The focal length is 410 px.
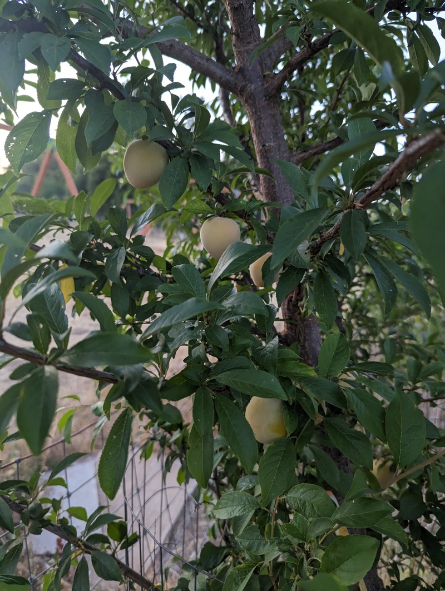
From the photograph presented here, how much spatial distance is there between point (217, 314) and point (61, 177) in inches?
163

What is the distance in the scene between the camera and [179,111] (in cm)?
40

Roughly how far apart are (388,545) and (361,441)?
2.71 ft

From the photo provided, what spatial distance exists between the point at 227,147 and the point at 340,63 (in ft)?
0.83

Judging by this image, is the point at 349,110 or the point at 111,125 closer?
the point at 111,125

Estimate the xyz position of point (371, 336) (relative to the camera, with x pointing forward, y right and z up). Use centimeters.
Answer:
(107, 39, -11)

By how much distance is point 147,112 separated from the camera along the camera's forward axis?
0.37 metres

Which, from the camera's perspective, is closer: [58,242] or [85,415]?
[58,242]

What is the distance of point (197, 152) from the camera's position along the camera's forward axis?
0.41m

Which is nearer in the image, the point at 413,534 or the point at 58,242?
the point at 58,242

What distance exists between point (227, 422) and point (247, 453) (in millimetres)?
24

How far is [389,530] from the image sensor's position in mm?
284

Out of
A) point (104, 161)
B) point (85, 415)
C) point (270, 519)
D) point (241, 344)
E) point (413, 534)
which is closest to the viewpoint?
point (241, 344)

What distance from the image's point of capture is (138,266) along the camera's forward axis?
17.5 inches

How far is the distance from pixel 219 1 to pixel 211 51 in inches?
3.5

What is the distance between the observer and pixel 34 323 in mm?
245

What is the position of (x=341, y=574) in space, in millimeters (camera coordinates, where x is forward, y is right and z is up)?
(235, 69, -161)

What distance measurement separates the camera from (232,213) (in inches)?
19.6

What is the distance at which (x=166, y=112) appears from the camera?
396 millimetres

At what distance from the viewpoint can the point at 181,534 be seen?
1.12 meters

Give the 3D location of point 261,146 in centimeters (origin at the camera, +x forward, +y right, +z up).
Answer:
(54, 5, 20)

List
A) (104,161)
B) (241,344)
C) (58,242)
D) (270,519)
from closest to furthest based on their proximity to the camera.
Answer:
(58,242) → (241,344) → (270,519) → (104,161)

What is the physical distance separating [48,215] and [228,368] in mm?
153
